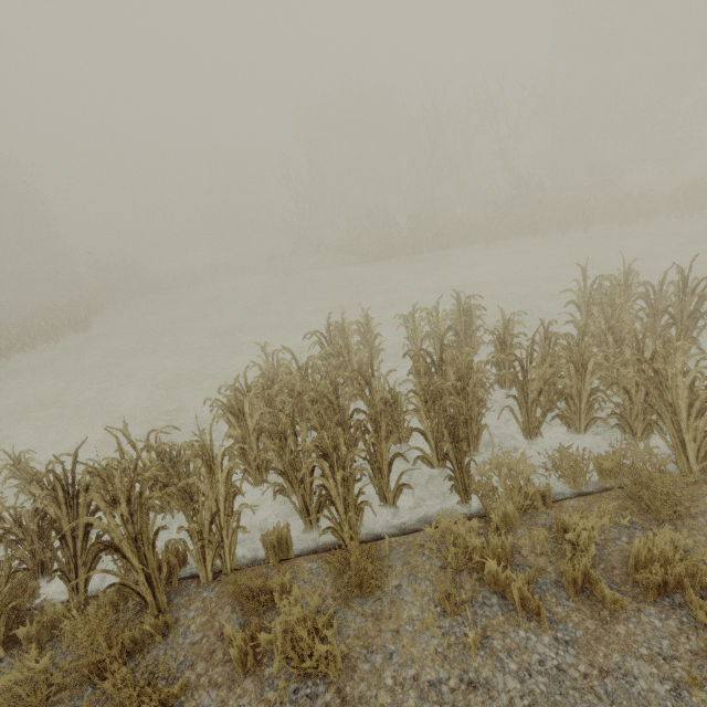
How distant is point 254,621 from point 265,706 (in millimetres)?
587

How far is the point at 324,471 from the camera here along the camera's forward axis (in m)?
4.41

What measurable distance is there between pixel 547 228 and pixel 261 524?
78.2 feet

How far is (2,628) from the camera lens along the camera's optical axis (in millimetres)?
3723

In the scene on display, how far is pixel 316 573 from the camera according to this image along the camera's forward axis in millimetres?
3938

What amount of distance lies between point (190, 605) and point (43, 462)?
25.0 feet

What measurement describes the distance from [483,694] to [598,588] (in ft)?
4.42

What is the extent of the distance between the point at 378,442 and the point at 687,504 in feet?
10.4

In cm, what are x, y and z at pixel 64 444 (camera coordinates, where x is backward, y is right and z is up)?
(-941, -769, -243)

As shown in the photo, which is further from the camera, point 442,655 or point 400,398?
point 400,398

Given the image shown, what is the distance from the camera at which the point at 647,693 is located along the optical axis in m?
2.53

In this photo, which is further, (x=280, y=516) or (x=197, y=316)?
(x=197, y=316)

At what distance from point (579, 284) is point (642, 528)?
6.05m

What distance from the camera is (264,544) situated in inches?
171

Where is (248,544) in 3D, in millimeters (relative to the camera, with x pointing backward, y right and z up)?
(-5016, -1497, -2704)

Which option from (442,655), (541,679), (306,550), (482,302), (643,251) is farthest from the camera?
(643,251)

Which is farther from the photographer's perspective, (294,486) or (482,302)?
(482,302)

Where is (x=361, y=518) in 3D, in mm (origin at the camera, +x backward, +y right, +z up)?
(-4055, 95, -1894)

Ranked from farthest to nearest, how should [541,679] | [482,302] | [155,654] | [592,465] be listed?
[482,302]
[592,465]
[155,654]
[541,679]

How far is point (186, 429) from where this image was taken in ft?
28.9

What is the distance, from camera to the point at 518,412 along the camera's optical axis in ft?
21.6

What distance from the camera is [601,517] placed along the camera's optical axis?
3.90m
